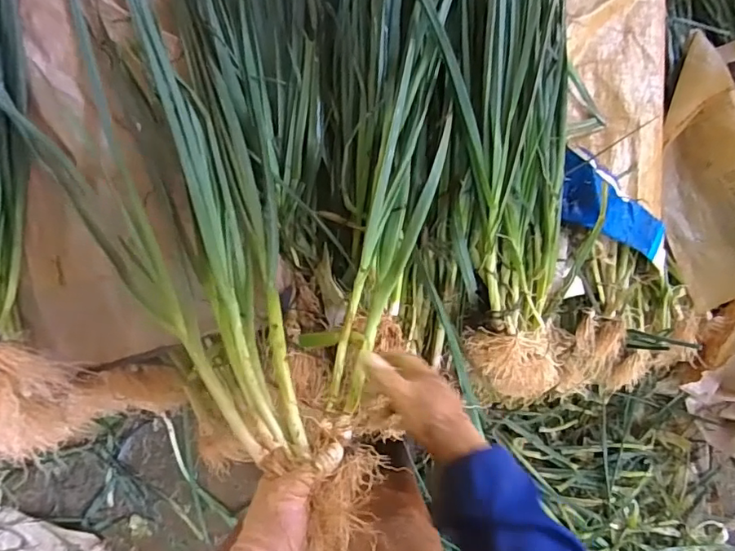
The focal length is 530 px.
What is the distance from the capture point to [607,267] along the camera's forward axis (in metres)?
0.764

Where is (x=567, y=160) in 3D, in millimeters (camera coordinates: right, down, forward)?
(281, -158, 718)

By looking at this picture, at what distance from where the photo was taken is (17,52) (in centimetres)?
76.0

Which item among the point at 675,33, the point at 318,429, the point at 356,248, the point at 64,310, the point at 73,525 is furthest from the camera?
the point at 73,525

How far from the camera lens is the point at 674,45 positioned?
0.939m

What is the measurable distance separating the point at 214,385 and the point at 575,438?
928 millimetres

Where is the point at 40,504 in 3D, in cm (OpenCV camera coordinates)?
(-75.5, 55.1, 134.3)

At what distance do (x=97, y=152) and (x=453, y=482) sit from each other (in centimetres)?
58.4

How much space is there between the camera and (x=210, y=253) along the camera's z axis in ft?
1.971

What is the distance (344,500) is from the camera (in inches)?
18.10

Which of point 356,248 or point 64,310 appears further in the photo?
point 64,310

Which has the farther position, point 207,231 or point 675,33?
point 675,33

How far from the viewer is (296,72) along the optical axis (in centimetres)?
74.9

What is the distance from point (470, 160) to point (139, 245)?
404 millimetres

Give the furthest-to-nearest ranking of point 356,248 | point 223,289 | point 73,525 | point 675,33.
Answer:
point 73,525 > point 675,33 > point 356,248 > point 223,289

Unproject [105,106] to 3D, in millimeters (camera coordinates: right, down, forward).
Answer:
(-311, -202, 742)

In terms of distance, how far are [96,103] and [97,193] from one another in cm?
11.5

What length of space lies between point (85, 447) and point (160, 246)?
924mm

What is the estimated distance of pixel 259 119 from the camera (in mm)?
717

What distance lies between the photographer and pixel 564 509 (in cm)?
114.4

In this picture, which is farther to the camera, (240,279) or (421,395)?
(240,279)

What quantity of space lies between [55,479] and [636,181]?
142.4cm

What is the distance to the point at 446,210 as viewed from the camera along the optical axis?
0.690 m
